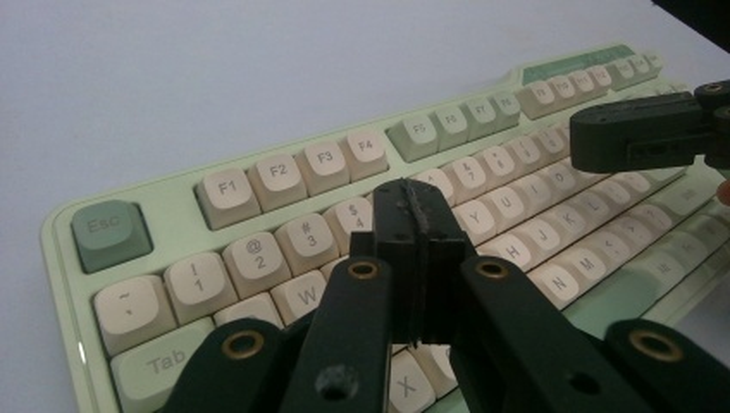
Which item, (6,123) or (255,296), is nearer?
(255,296)

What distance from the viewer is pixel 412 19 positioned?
0.956 ft

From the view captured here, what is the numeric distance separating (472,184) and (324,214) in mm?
65

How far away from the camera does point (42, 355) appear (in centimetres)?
12.3

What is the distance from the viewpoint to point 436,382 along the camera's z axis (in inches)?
4.52

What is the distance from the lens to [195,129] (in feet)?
0.616

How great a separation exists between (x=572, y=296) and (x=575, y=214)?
0.139 feet

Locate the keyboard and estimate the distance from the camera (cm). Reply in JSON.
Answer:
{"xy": [259, 214], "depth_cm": 13.5}

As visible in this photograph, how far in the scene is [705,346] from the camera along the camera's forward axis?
0.583ft

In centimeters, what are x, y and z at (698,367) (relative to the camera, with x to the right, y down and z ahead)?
(4.7, 2.3, 5.2)

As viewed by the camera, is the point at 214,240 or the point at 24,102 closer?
the point at 214,240

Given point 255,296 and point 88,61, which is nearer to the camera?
point 255,296

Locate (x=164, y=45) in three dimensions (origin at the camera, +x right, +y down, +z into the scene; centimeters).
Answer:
(-11.7, -9.4, 21.7)

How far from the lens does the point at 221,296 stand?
0.113 meters

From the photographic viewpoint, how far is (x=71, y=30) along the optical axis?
0.681 ft

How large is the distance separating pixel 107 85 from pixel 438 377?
0.684ft

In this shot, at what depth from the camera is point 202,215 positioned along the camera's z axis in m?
0.130
